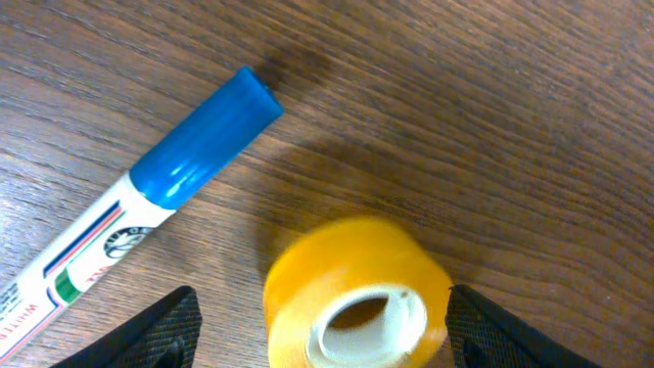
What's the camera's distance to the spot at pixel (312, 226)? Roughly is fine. Roughly 4 in from the viewpoint.
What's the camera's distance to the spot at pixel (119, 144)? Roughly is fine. Roughly 3 in from the viewpoint.
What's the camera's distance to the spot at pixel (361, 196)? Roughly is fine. Roughly 4 in from the viewpoint.
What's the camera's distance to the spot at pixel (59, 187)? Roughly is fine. Roughly 4 in from the viewpoint.
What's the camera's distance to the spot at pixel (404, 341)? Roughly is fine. Roughly 4 in from the viewpoint.
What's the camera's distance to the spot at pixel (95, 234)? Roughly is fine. Roughly 3 in from the viewpoint.
